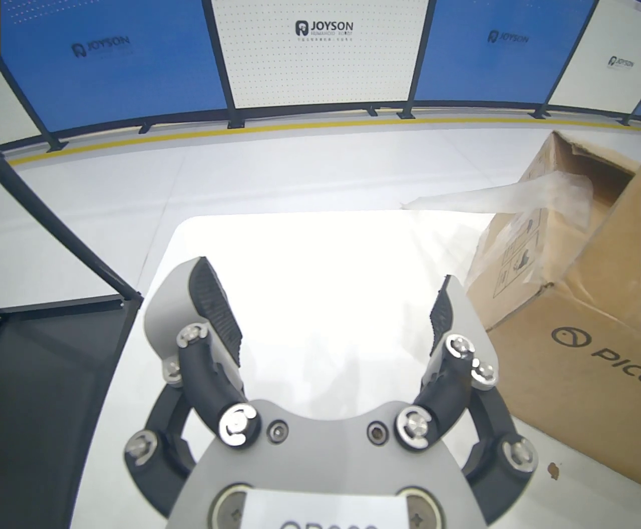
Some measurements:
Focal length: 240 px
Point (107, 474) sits 7.4 inches from the camera.
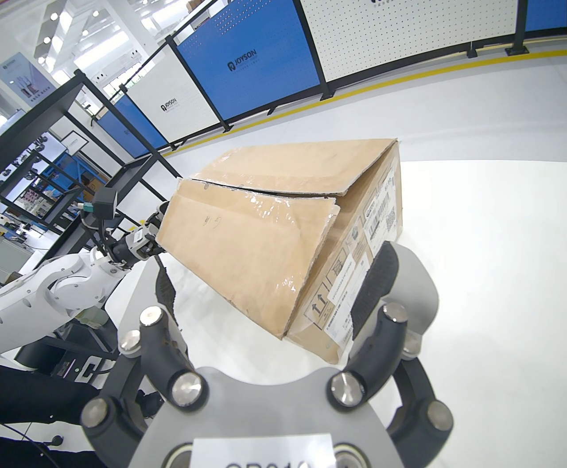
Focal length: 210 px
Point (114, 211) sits 14.8 inches from the camera.
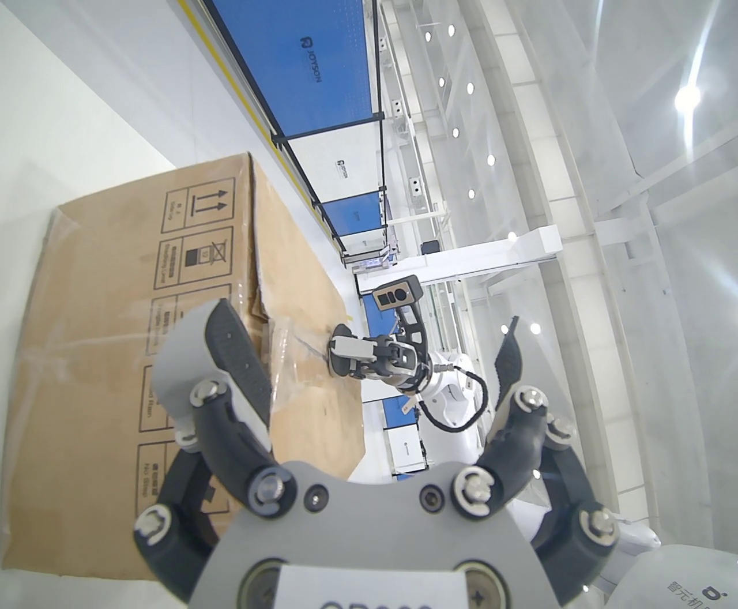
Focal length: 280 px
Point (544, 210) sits 210.4 inches from the camera.
